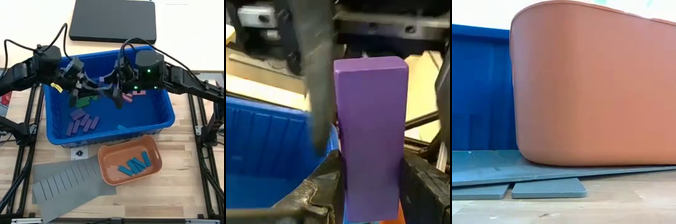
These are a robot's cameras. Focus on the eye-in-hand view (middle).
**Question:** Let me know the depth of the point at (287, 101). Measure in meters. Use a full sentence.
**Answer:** Relative to the camera, the point at (287, 101) sits at a depth of 0.834 meters.

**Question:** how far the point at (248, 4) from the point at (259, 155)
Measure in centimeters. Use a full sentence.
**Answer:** The distance of the point at (248, 4) from the point at (259, 155) is about 42.0 centimeters.

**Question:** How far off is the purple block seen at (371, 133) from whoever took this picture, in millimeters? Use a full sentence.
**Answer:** Relative to the camera, the purple block seen at (371, 133) sits at a depth of 93 millimeters.

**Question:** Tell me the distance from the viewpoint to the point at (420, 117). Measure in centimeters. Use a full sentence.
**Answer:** From the viewpoint of this photo, the point at (420, 117) is 70.6 centimeters away.

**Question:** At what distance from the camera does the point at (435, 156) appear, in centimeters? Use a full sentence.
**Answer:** The point at (435, 156) appears at a camera distance of 77.7 centimeters.

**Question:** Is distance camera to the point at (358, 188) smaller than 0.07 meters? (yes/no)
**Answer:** No

